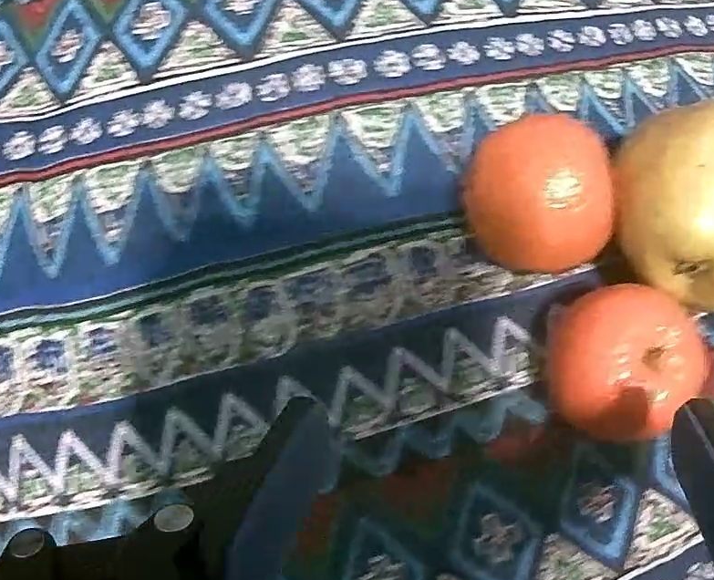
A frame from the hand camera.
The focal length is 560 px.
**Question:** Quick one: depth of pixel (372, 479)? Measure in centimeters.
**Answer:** roughly 15.9 cm

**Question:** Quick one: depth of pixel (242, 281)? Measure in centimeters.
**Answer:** roughly 17.3 cm

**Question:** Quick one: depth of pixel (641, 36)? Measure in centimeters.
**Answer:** roughly 19.7 cm

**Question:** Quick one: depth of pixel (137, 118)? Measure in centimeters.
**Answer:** roughly 18.3 cm

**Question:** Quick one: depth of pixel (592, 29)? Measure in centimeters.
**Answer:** roughly 19.7 cm

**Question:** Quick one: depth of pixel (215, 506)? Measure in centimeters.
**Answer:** roughly 8.3 cm

